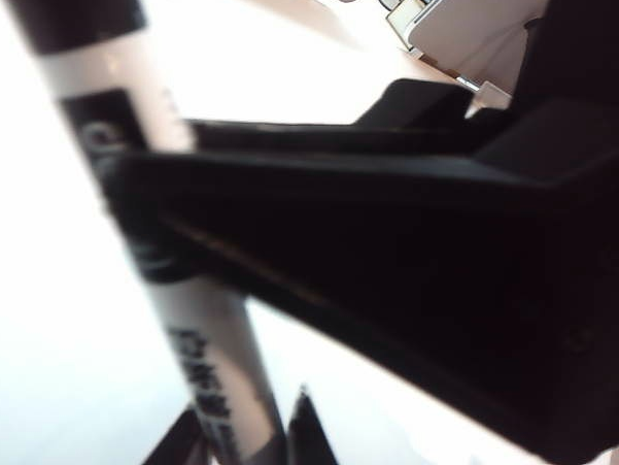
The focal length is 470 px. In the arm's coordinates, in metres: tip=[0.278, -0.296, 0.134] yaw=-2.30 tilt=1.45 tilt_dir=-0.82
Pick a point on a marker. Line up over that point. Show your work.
Marker: at (79, 17)
Going straight down, the gripper lands at: (252, 406)
Offset right in the picture ≈ -0.057 m
Offset up in the picture ≈ 0.003 m
Picture right, in the arm's axes = (cos(yaw), sin(yaw)) = (cos(-2.30), sin(-2.30)) = (-0.666, -0.746)
Picture up, in the arm's axes = (-sin(yaw), cos(yaw)) = (0.746, -0.666)
Move = offset right × picture right + offset up × picture up = -0.057 × (-0.666, -0.746) + 0.003 × (0.746, -0.666) = (0.040, 0.041) m
Target = tip + move = (0.278, -0.296) + (0.040, 0.041) = (0.318, -0.255) m
Length of the move = √(0.040² + 0.041²) = 0.057 m
Lined up to begin with (within 0.02 m)? 0.057 ≥ 0.02, so no
